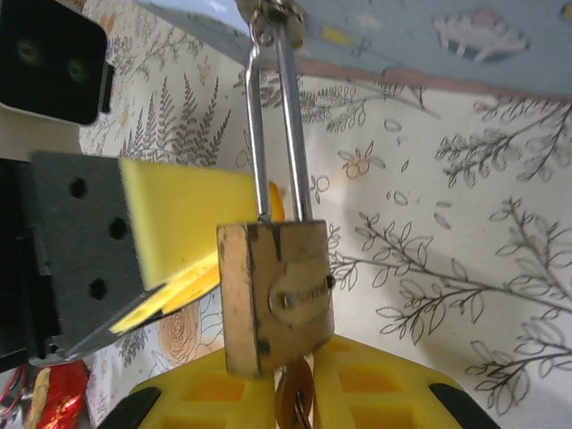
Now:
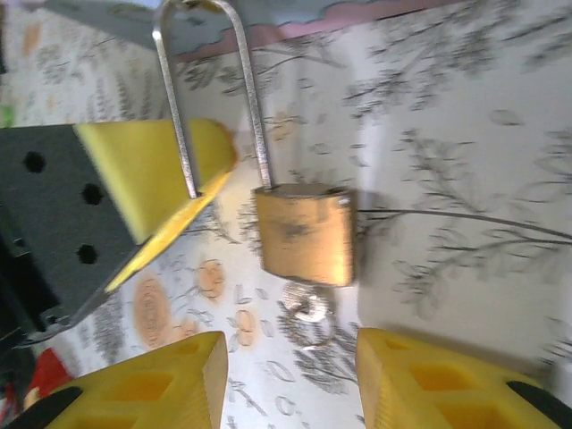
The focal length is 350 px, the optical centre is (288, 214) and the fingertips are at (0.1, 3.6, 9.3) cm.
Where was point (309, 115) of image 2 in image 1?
[390, 160]
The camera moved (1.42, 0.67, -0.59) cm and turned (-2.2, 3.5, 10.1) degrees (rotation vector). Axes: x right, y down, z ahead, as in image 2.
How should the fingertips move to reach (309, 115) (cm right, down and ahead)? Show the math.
Match in image 1: (390, 160)
Lens distortion: small
Corrected for the turn = (390, 160) rotated by (2.2, -3.5, -10.1) degrees = (356, 132)
Shift in x = 356 - 309 = 47 px
Pixels from centre = 356 - 288 = 68 px
Depth = (focal length * move right - pixels from centre * move ahead) / shift = (350 * 1.42 - 68 * (-0.59)) / 47 = (497 - (-40.12)) / 47 = 537.12 / 47 = 11.4 cm
Right of the camera = (x - centre x) * depth / focal length = (309 - 288) * 11.4 / 350 = 0.7 cm
Down from the camera = (y - centre y) * depth / focal length = (115 - 214) * 11.4 / 350 = -3.2 cm
Offset = (right, down, depth) - fingertips = (0.7, -3.2, 11.4) - (0.1, 3.6, 9.3) = (0.6, -6.8, 2.1) cm
If I closed now, would that point be between the fingertips? no
